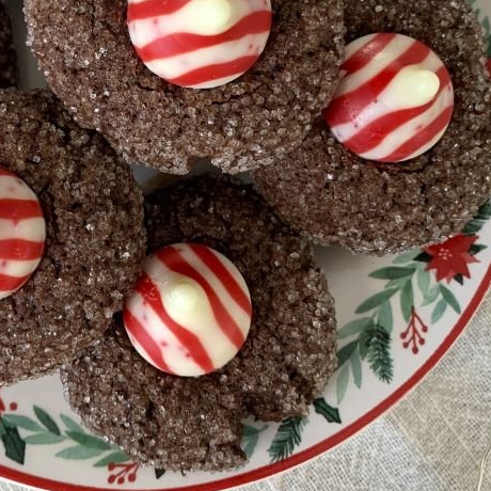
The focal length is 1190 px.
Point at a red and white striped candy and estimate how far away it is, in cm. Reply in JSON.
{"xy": [199, 16], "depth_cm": 18.3}
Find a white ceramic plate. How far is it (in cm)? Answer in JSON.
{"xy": [364, 289], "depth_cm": 23.3}
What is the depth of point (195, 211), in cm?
22.7
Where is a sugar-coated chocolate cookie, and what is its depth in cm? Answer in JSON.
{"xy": [104, 31], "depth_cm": 19.6}
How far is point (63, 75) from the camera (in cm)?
20.0
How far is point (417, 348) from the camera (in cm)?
22.9
